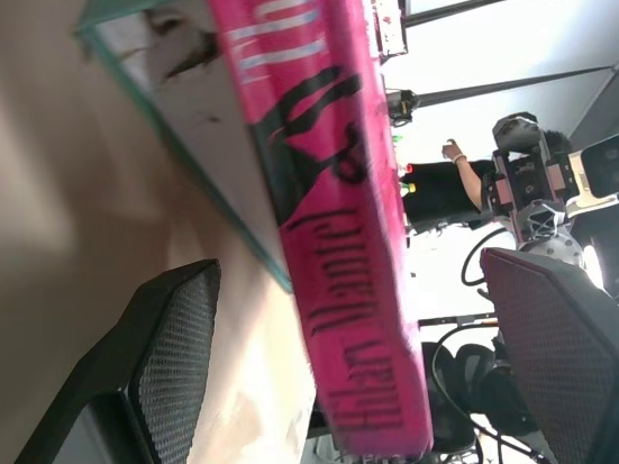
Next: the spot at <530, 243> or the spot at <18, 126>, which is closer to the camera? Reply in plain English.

Measured from the camera, the closer of the spot at <530, 243> and the spot at <18, 126> is the spot at <18, 126>.

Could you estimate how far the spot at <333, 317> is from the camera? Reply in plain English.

In camera coordinates, the spot at <333, 317> has a depth of 8.5 cm.

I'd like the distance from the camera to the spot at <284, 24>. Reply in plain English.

The distance from the camera to the spot at <284, 24> is 6.7 cm.

